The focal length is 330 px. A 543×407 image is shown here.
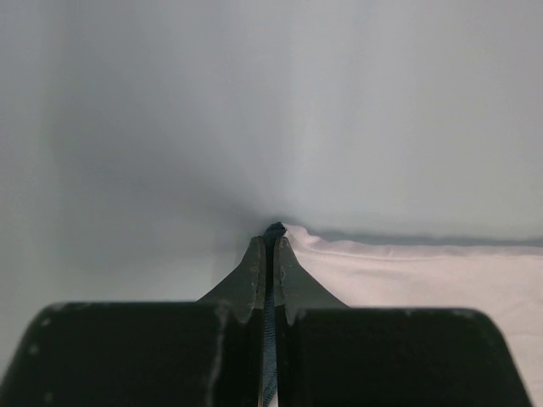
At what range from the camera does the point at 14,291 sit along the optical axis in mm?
130

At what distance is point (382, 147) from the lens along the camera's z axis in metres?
0.151

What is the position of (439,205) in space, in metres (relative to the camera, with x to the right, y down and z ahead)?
(0.088, 0.000, 0.169)

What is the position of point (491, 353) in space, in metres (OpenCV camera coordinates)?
(0.021, 0.014, 0.030)

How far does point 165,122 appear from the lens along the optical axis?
0.421 ft

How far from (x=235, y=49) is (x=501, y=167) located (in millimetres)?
151

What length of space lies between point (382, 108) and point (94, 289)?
14.7 cm

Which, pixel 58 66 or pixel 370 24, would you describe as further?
pixel 370 24

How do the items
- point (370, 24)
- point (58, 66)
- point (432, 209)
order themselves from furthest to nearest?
point (432, 209), point (370, 24), point (58, 66)

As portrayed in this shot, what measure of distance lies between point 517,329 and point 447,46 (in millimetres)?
175

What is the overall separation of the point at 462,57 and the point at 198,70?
120 mm

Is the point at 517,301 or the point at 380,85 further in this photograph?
the point at 517,301

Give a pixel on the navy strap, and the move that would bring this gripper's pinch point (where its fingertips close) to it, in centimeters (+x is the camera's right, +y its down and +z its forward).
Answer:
(275,230), offset (0.4, -0.7, 0.0)

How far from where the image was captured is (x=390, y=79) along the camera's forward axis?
144mm

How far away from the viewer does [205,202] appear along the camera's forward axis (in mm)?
139

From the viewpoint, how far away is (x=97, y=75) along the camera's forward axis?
118 mm

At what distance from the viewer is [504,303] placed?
19.4cm

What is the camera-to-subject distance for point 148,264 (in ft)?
0.459
